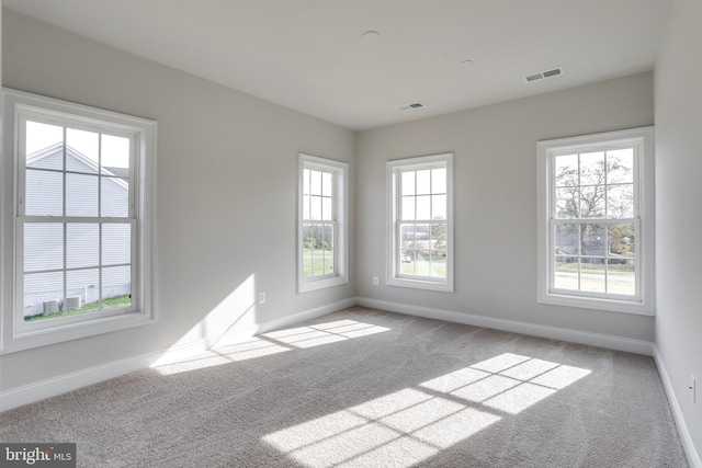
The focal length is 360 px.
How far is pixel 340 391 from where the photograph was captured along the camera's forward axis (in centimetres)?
272

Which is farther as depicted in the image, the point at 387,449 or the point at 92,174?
the point at 92,174

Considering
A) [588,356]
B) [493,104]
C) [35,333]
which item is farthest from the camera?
[493,104]

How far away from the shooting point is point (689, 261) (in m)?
1.97

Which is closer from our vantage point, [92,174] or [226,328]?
[92,174]

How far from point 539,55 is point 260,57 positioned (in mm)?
2432

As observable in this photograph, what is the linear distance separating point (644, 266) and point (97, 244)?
4972 millimetres

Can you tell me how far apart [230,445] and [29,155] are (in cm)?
250

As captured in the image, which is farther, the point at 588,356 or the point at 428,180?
the point at 428,180

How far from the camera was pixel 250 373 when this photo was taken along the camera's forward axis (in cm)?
307

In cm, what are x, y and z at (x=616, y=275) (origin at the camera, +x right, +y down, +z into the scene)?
(273, 43, 366)

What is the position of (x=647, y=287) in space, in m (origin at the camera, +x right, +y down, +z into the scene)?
(2.85, 0.52, 3.42)

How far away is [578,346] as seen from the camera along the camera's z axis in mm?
3678

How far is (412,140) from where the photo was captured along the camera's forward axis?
5016mm

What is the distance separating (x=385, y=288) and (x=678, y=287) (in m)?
3.46

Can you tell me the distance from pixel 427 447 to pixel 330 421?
0.63 m

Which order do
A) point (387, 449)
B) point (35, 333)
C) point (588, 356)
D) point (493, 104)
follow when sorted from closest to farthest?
point (387, 449) < point (35, 333) < point (588, 356) < point (493, 104)

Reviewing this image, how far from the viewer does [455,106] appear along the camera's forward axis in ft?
14.5

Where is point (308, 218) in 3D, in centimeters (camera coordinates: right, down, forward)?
(-58, -21, 492)

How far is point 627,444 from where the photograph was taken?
2.06m

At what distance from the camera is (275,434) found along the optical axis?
216cm

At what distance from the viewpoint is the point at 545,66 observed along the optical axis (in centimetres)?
331

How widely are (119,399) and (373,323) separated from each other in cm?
281
